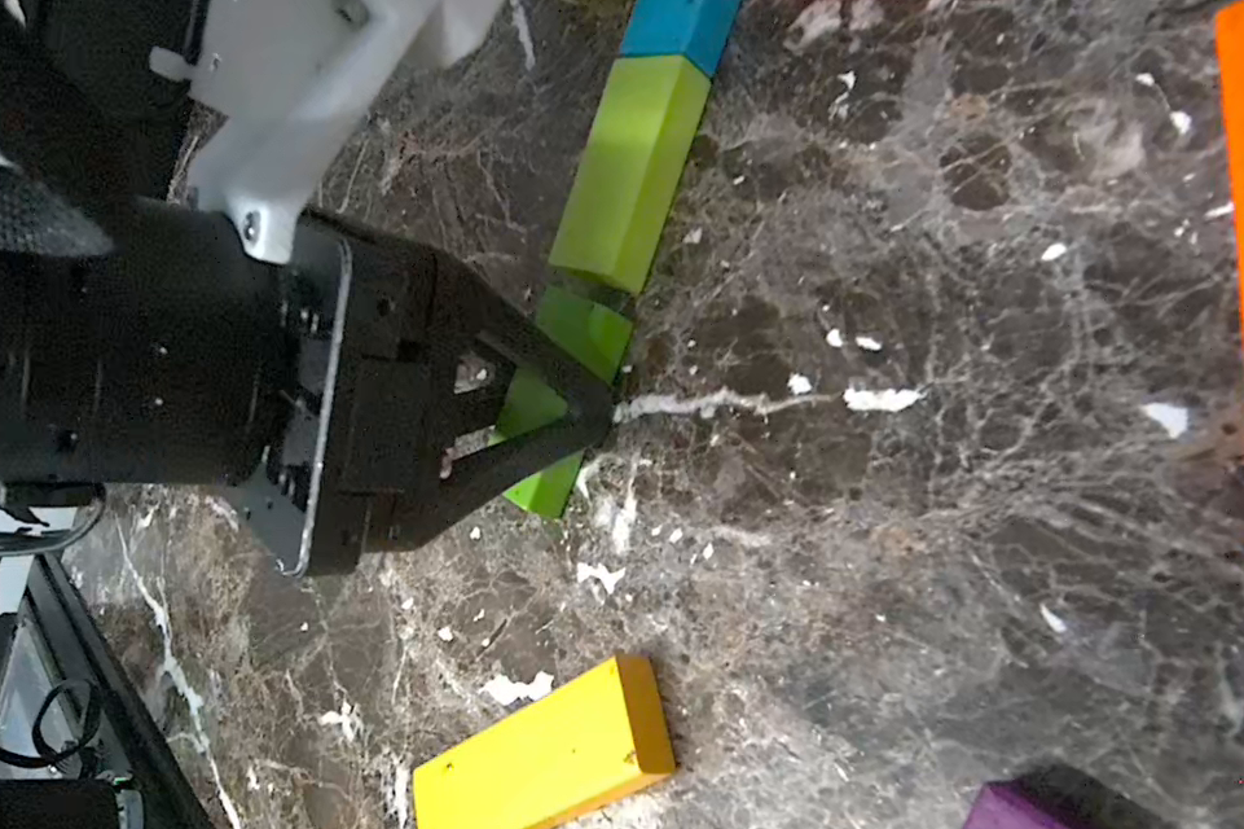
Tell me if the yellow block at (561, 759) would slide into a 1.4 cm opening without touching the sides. no
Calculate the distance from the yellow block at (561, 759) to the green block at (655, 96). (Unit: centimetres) 17.5 cm
